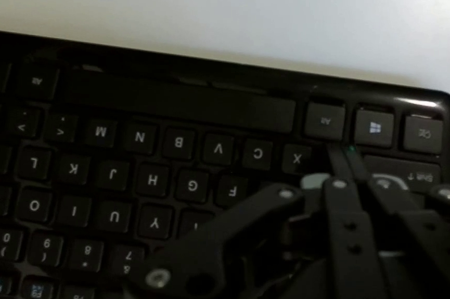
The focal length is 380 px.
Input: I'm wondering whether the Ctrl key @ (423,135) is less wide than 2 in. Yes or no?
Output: yes
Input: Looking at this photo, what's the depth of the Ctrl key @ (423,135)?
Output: roughly 18.2 cm
